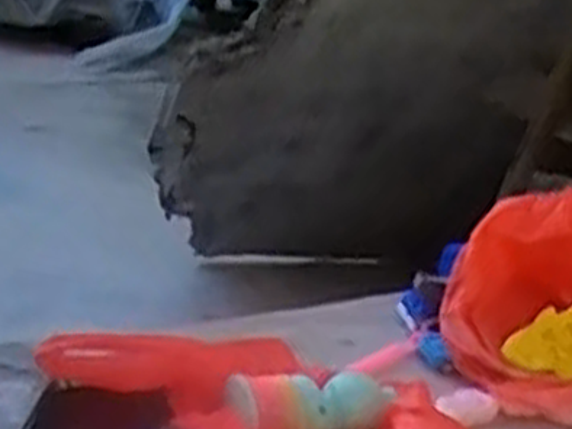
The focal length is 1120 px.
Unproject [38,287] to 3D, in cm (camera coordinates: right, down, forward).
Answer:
(-46.5, 13.8, 208.8)

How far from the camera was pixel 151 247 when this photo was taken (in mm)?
2239

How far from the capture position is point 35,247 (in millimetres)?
2111

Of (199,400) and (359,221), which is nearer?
(199,400)

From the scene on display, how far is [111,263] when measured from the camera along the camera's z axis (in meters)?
2.201

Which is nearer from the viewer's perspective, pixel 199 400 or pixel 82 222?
pixel 199 400

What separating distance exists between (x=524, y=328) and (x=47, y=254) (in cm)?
137.5

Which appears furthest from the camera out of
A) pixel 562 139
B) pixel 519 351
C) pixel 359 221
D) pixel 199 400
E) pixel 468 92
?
pixel 359 221

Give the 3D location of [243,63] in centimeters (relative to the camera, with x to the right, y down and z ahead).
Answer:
(-5.8, -20.7, 153.3)

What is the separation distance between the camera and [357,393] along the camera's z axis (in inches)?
29.95

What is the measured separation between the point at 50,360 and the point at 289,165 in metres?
1.109

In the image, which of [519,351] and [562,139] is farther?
[562,139]

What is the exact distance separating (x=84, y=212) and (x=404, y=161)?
665 mm

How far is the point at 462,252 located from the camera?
2.970 ft

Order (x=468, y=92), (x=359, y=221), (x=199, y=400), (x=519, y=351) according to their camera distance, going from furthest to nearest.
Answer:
(x=359, y=221) → (x=468, y=92) → (x=519, y=351) → (x=199, y=400)

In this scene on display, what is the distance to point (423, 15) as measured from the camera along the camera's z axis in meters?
1.589

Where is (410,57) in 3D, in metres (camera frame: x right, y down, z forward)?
(0.183, -0.233, 1.675)

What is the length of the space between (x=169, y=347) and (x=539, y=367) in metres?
0.295

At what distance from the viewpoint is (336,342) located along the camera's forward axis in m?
0.928

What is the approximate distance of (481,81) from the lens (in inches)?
69.26

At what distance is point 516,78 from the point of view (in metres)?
1.742

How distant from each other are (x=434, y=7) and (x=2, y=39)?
1.181m

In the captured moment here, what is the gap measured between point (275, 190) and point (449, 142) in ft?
0.983
